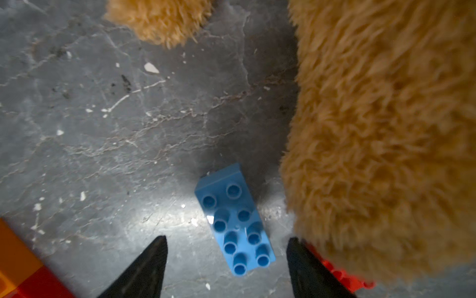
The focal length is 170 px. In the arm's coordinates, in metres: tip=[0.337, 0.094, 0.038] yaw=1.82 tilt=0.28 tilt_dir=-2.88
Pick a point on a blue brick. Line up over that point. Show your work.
Blue brick: pixel (235, 221)
Spot straight below the gripper: (231, 234)
Gap right in the image ≈ 0.003 m
Gap up in the image ≈ 0.007 m
Image right, in the arm's axes = (cos(yaw), sin(yaw)) = (cos(1.82), sin(1.82)) = (-0.247, 0.969)
Image up, in the arm's axes = (-sin(yaw), cos(yaw)) = (-0.969, -0.247)
Move = gap right × image right + gap up × image up = 0.003 × (-0.247, 0.969) + 0.007 × (-0.969, -0.247) = (-0.008, 0.001) m
Target = tip + move = (0.337, 0.094) + (-0.008, 0.001) = (0.329, 0.095) m
Distance to move = √((-0.008)² + 0.001²) = 0.008 m
Lined up to begin with (within 0.02 m)? 0.008 < 0.02, so yes
